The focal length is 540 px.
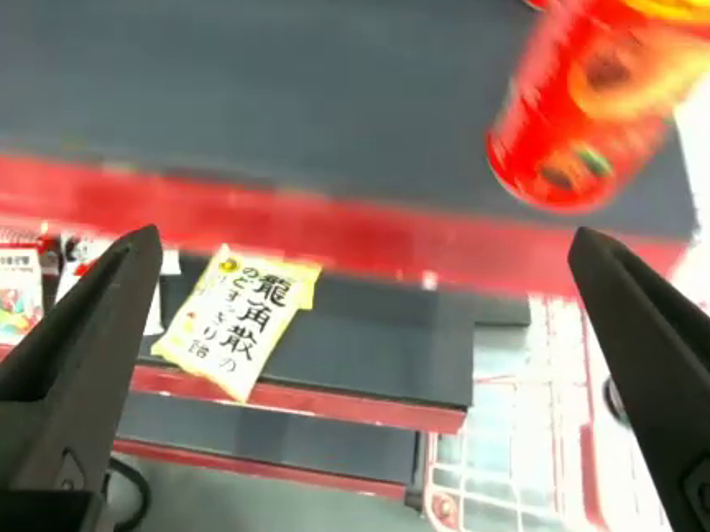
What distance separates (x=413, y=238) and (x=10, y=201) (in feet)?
0.675

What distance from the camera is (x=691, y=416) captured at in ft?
0.283

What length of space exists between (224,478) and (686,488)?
1.079 m

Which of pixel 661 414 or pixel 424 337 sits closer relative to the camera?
pixel 661 414

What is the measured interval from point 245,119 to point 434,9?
0.141 metres

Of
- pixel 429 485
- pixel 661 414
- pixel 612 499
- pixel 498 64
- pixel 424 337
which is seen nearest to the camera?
pixel 661 414

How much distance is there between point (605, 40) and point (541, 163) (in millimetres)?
62

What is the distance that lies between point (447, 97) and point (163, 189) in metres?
0.154

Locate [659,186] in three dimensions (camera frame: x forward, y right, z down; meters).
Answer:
(0.267, 0.145, -0.038)

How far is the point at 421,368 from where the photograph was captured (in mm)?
647

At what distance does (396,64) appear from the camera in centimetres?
29.7

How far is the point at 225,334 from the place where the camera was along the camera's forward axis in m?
0.619

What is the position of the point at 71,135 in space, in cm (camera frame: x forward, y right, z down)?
(25.4, -13.9, -6.4)

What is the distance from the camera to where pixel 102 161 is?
251 millimetres

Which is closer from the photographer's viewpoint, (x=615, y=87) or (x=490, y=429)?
(x=615, y=87)

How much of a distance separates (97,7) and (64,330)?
0.287 meters

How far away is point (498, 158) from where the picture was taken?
0.844 ft

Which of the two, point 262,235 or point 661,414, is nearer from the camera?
point 661,414

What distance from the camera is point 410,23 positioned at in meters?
0.315

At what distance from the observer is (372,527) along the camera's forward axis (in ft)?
3.413

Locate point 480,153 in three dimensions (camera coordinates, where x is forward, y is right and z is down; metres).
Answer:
(0.269, 0.061, -0.055)

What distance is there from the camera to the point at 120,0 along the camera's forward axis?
0.306 m

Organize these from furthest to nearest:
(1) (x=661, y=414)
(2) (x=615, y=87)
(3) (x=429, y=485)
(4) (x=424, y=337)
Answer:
1. (3) (x=429, y=485)
2. (4) (x=424, y=337)
3. (2) (x=615, y=87)
4. (1) (x=661, y=414)
